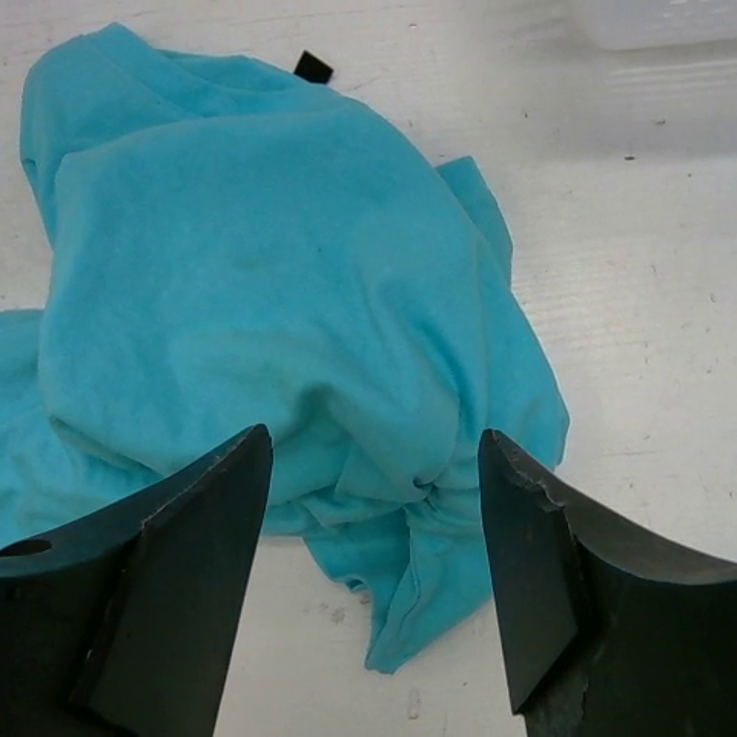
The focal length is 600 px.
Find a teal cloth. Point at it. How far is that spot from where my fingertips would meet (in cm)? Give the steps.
Where the fingertips would meet: at (372, 444), depth ≈ 14.9 cm
Teal cloth: at (266, 261), depth ≈ 24.0 cm
Forward = object depth - fingertip depth = 24.0 - 14.9 = 9.1 cm
Right of the fingertips ≈ -4.6 cm
Down from the fingertips ≈ -6.3 cm
Total distance = √(forward² + right² + down²) = √(9.1² + (-4.6)² + (-6.3)²) = 12.0 cm
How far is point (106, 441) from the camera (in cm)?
21.9
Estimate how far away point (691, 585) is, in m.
0.046
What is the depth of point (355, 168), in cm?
24.6
